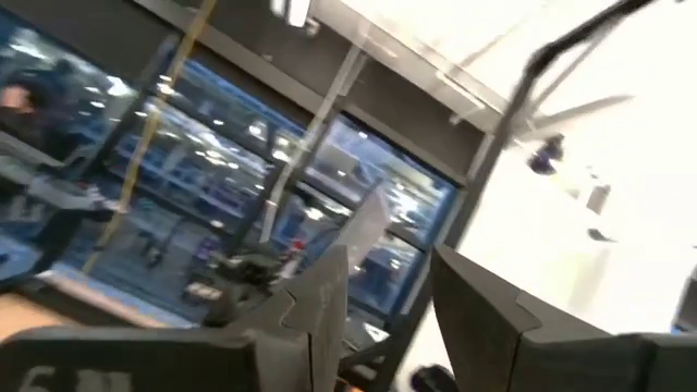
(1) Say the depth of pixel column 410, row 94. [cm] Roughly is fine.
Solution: ~302 cm
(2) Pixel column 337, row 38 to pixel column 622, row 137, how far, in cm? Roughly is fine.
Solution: ~222 cm
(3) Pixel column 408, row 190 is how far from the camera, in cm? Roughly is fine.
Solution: ~292 cm
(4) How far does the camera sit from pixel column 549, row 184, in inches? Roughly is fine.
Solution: ~97 in
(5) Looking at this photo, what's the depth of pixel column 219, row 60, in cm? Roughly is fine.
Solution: ~274 cm
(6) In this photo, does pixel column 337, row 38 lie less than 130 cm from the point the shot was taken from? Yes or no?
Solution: no
